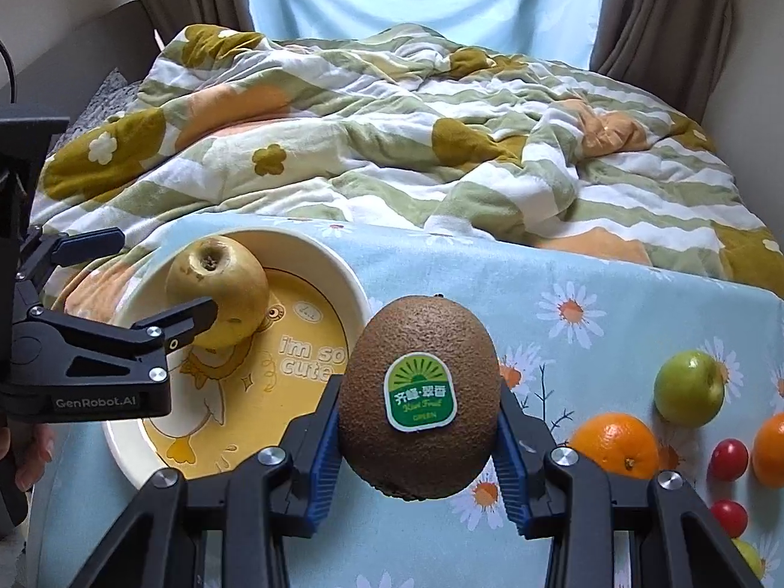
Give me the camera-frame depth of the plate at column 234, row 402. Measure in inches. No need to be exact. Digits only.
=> 8
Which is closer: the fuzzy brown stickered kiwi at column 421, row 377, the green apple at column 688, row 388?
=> fuzzy brown stickered kiwi
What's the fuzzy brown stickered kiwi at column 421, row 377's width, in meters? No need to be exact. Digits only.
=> 0.04
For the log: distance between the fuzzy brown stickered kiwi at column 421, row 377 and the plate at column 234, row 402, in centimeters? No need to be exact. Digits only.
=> 17
